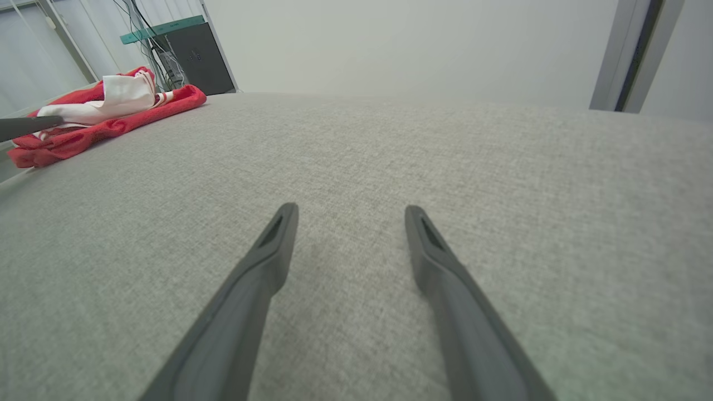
Question: Does the camera see the garment near (111, 113) from a shorter distance than the dark cabinet near (195, 59)? Write 1 for yes and 0 for no.
Answer: 1

Question: Find the distance between the point at (423, 287) and the camera. In meters, please. Just the number.
Answer: 0.084

Question: From where the camera sits, does the point at (626, 20) lie nearer than the point at (420, 338)? Write 1 for yes and 0 for no.
Answer: 0

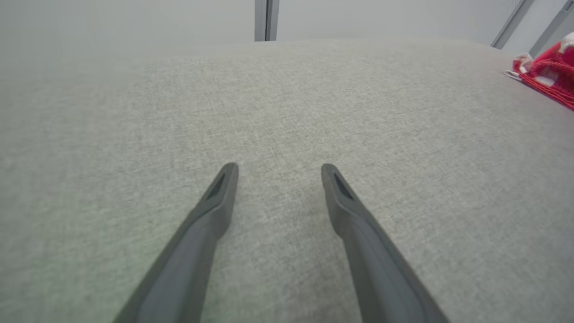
Question: Does the camera see the grey upright post near (265, 20) from a shorter distance than the pale wall near (135, 18)? Write 1 for yes and 0 for no.
Answer: 0

Question: Find the distance between the point at (350, 283) and the camera. In meters, please. Just the number.
Answer: 0.086

Question: From where the camera sits, does the point at (426, 153) lie nearer than the point at (447, 269)? Write 1 for yes and 0 for no.
Answer: 0

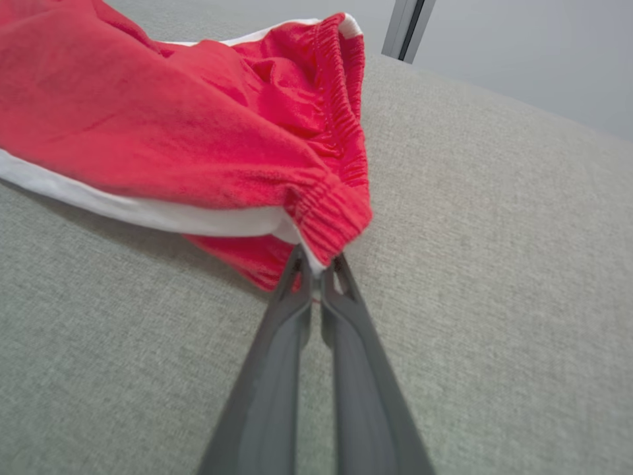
Question: Does the camera see the point at (181, 267) from a shorter distance than the point at (297, 43)? Write 1 for yes and 0 for no.
Answer: 1

Question: Find the distance between the point at (113, 258) and the camera. In meters, please. Just the number.
Answer: 0.133

Question: From where the camera sits, does the point at (573, 301) lie nearer than the point at (601, 438)? Write 1 for yes and 0 for no.
Answer: 0

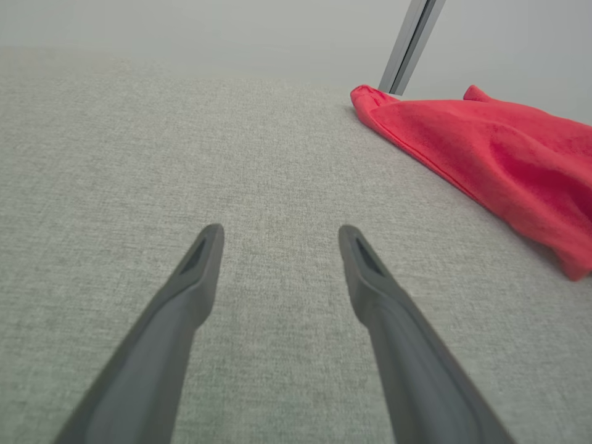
Question: Does the camera see the point at (49, 248) from a shorter distance than the garment near (520, 160)? Write 1 for yes and 0 for no.
Answer: 1

Question: Find the distance between the point at (43, 94) and the camera. In meters, please. Just the number.
Answer: 0.230

Question: From where the camera sits, does the point at (16, 160) lie nearer than the point at (576, 365)? Write 1 for yes and 0 for no.
Answer: 0

